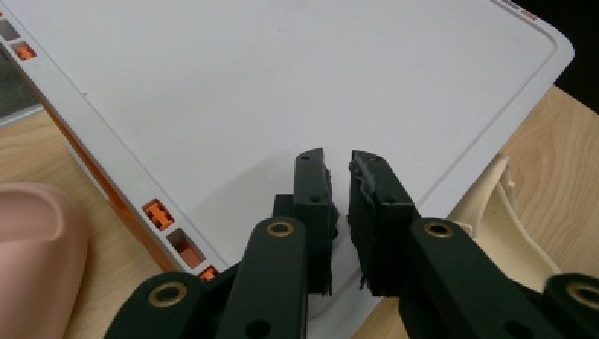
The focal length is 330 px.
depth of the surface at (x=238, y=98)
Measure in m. 0.120 metres
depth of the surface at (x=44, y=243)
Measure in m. 0.204 metres
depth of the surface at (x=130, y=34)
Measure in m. 0.132 metres
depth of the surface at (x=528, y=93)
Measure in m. 0.160 metres
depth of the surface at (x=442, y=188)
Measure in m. 0.107 metres
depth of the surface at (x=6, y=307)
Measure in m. 0.175 metres
